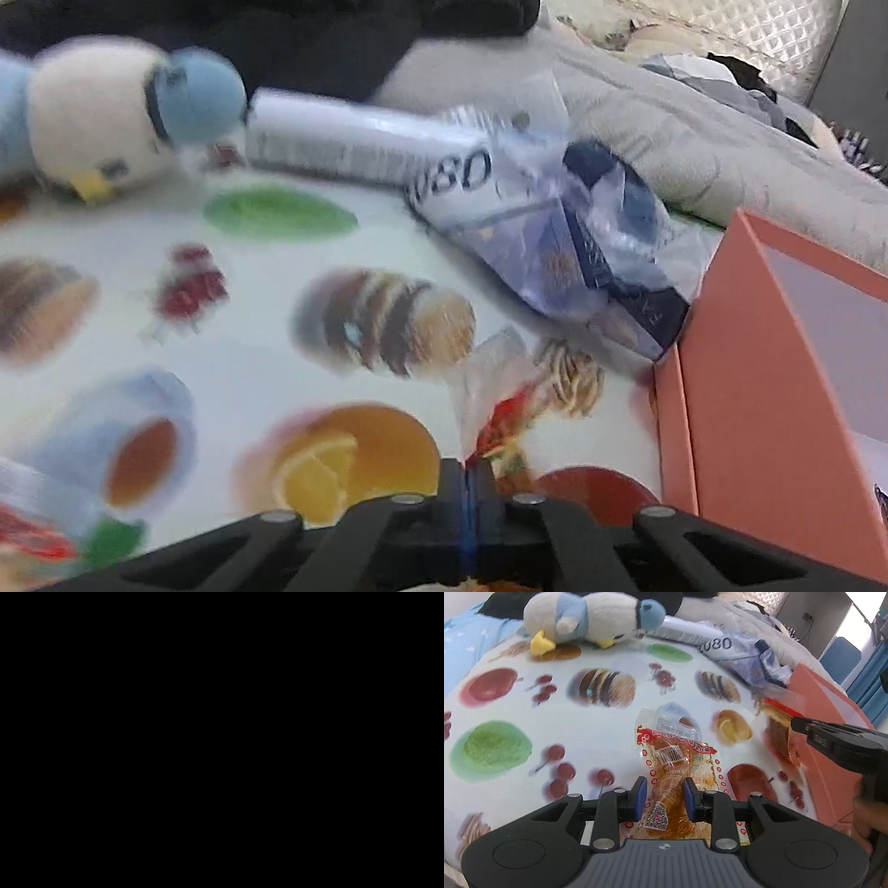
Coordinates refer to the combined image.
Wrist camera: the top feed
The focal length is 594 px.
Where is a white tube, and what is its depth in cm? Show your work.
Location: (353, 144)
Edges: (359, 183), (372, 107)
Apparent span = √((372 − 359)² + (183 − 107)²) = 77 px
Real span ≈ 6.0 cm
Depth = focal length × real span / apparent span = 594 × 6.0 / 77 = 46.3 cm
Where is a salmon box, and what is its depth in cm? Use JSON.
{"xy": [848, 331], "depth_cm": 32.0}
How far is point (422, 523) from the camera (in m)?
0.100
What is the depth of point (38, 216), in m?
0.320
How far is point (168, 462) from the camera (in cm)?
21.9
